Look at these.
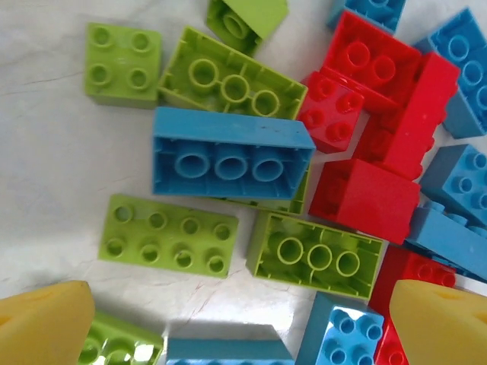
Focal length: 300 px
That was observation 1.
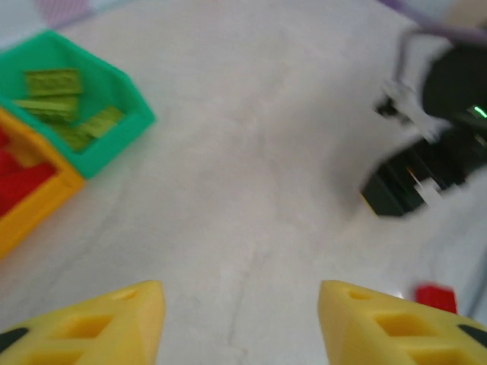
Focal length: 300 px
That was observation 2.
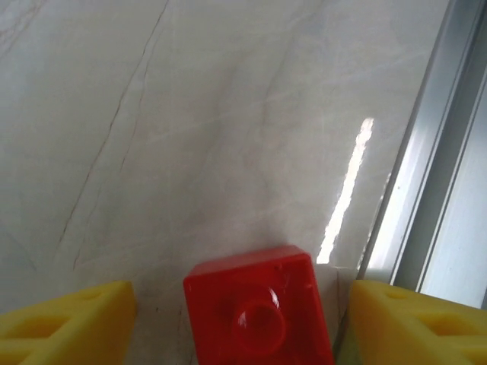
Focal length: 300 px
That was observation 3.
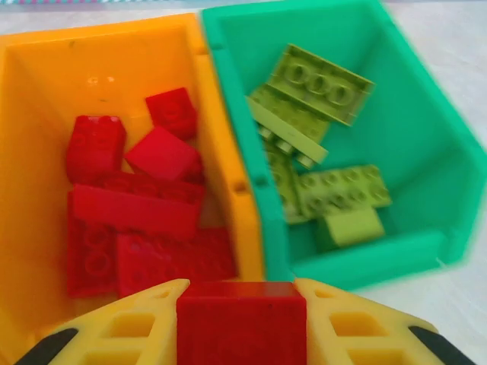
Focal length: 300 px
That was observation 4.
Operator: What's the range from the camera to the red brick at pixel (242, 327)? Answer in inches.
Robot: 2.6 inches
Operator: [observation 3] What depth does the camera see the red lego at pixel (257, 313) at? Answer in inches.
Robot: 2.9 inches
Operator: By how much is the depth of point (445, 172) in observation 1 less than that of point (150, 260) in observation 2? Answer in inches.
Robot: 6.7 inches
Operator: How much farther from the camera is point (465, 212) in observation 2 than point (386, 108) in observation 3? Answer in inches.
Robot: 12.2 inches
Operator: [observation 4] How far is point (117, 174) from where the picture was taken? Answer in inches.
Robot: 6.7 inches
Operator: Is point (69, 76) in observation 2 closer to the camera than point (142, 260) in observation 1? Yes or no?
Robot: no
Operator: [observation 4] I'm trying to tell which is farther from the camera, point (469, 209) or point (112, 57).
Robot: point (112, 57)
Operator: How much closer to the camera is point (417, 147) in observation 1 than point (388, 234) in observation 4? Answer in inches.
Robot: 2.4 inches
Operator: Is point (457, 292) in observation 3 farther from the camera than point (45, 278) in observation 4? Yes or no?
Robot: no
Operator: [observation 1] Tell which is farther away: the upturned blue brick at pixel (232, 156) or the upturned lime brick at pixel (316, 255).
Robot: the upturned lime brick
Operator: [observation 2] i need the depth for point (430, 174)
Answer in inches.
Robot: 11.3 inches
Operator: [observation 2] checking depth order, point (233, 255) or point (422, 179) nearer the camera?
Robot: point (422, 179)
